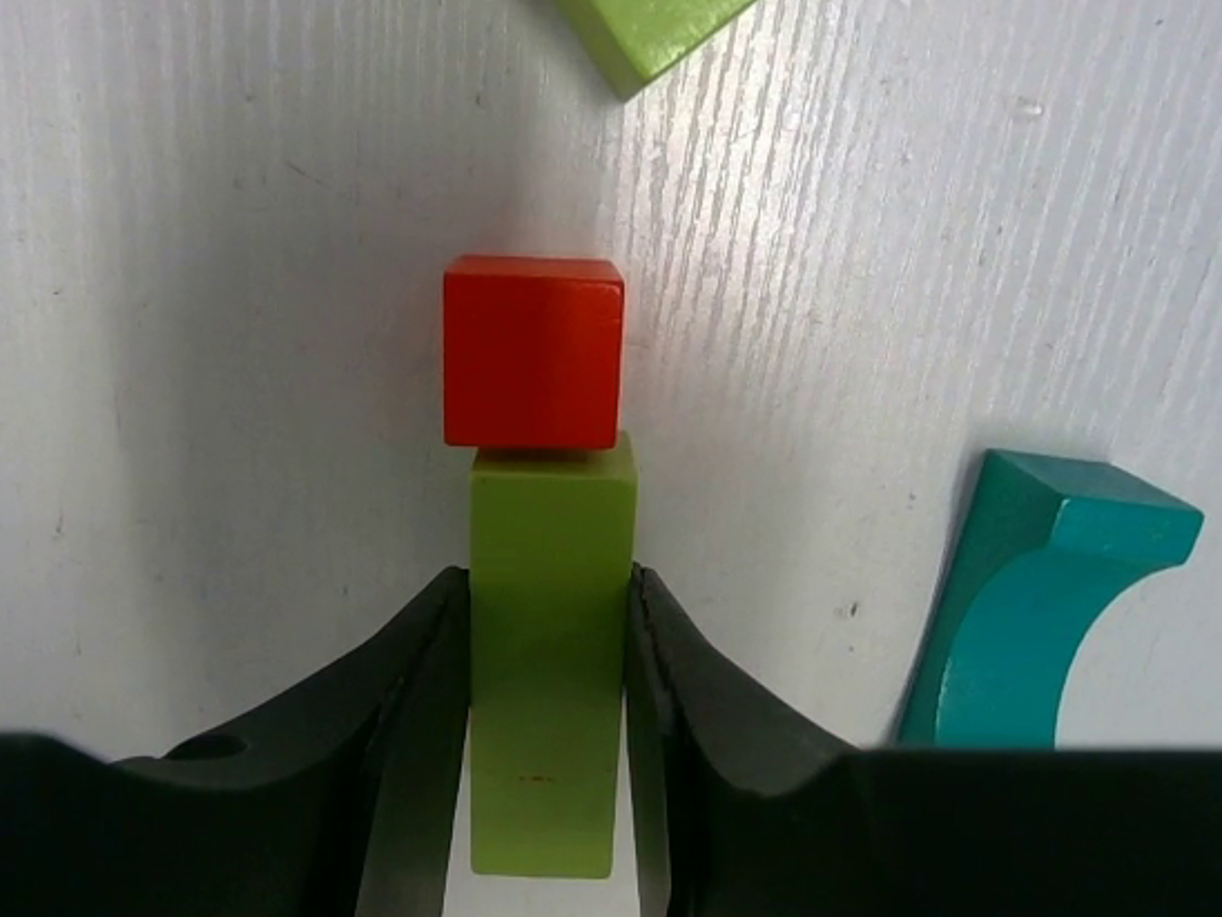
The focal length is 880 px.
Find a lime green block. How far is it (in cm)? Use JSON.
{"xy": [554, 518], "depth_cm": 12.8}
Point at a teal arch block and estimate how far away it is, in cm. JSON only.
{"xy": [1064, 534], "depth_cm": 13.5}
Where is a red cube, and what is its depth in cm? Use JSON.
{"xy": [529, 324], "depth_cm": 12.0}
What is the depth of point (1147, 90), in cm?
13.6
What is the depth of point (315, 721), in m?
0.083
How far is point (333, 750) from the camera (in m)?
0.072
